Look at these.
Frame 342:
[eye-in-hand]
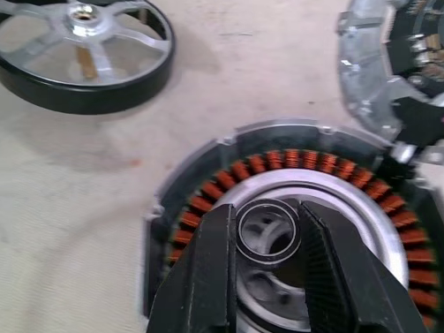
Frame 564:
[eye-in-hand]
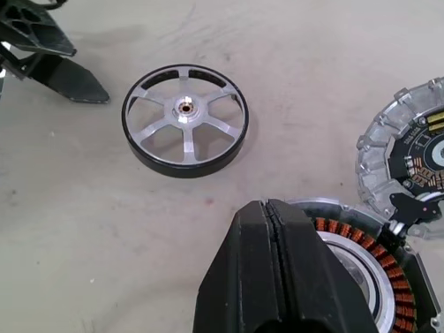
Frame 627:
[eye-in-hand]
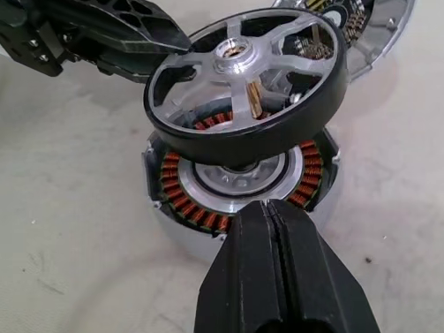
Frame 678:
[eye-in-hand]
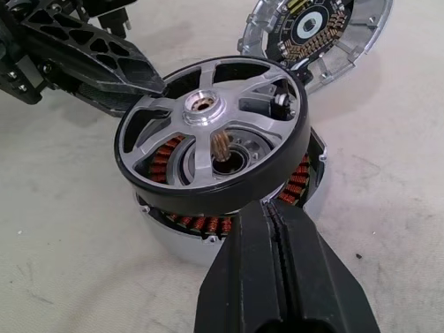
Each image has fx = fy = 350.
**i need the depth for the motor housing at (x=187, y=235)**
It's 145 mm away.

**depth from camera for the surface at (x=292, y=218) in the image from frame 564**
I'd say 79 mm.

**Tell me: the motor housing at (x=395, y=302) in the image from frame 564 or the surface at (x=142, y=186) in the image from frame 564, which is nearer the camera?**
The motor housing at (x=395, y=302) in the image from frame 564 is closer to the camera.

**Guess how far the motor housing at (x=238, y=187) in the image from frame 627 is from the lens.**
It's about 145 mm away.

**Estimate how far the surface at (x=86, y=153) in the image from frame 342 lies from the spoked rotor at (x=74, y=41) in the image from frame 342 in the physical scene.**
46 mm or so.

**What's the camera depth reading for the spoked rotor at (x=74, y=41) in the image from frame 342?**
Maybe 147 mm.

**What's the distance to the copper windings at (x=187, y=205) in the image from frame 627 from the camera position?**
Approximately 147 mm.

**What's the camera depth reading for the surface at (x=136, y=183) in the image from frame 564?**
The surface at (x=136, y=183) in the image from frame 564 sits about 210 mm away.

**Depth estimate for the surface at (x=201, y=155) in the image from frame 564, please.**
212 mm or so.

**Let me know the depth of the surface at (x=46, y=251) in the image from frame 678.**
174 mm, roughly.

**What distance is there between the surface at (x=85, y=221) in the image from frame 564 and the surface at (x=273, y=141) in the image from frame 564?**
I'd say 123 mm.

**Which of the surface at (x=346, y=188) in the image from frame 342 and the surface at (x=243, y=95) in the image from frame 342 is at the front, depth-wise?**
That would be the surface at (x=346, y=188) in the image from frame 342.

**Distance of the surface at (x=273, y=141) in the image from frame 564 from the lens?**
About 227 mm.

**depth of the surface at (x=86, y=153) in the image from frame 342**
Depth: 147 mm.

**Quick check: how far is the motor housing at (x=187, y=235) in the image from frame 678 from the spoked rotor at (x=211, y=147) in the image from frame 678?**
Approximately 39 mm.

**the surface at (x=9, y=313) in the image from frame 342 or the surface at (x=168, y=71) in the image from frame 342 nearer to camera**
The nearer one is the surface at (x=9, y=313) in the image from frame 342.

